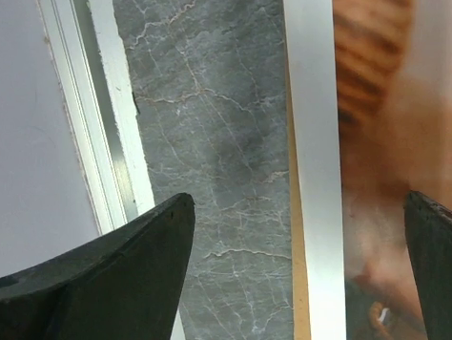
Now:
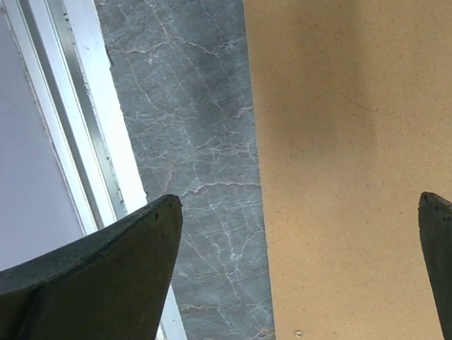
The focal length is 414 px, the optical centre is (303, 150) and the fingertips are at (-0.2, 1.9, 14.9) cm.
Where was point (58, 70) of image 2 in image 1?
[89, 108]
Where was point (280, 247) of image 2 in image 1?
[307, 326]
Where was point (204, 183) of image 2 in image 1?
[228, 247]
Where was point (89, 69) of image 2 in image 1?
[119, 110]
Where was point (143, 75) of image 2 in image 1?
[170, 127]
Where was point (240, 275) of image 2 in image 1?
out of view
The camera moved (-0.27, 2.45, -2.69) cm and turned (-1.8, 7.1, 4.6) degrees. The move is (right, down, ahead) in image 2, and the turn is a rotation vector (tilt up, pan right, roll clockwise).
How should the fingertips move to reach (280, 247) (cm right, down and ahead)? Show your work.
In image 1: (307, 326)
Lens distortion: small
Corrected for the turn = (307, 326) rotated by (1.8, -7.1, -4.6) degrees = (269, 313)
Shift in y = 313 - 247 = 66 px
Pixels from centre = 313 - 150 = 163 px
Depth = (focal length * move down - pixels from centre * move ahead) / shift = (414 * 2.45 - 163 * (-2.69)) / 66 = (1014.3 - (-438.47)) / 66 = 1452.77 / 66 = 22.0 cm
Right of the camera = (x - centre x) * depth / focal length = (280 - 303) * 22.0 / 414 = -1.2 cm
Down from the camera = (y - centre y) * depth / focal length = (247 - 150) * 22.0 / 414 = 5.2 cm
Offset = (right, down, depth) - fingertips = (-1.2, 5.2, 22.0) - (-0.2, 1.9, 14.9) = (-1.0, 3.3, 7.1) cm
Is that point where the fingertips would close? no
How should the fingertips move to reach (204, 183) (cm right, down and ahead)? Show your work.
In image 1: (228, 247)
Lens distortion: small
Corrected for the turn = (228, 247) rotated by (1.8, -7.1, -4.6) degrees = (182, 244)
Shift in y = 244 - 183 = 61 px
Pixels from centre = 244 - 150 = 94 px
Depth = (focal length * move down - pixels from centre * move ahead) / shift = (414 * 2.45 - 94 * (-2.69)) / 61 = (1014.3 - (-252.86)) / 61 = 1267.16 / 61 = 20.8 cm
Right of the camera = (x - centre x) * depth / focal length = (204 - 303) * 20.8 / 414 = -5.0 cm
Down from the camera = (y - centre y) * depth / focal length = (183 - 150) * 20.8 / 414 = 1.7 cm
Offset = (right, down, depth) - fingertips = (-5.0, 1.7, 20.8) - (-0.2, 1.9, 14.9) = (-4.8, -0.2, 5.9) cm
Is that point where the fingertips would close? no
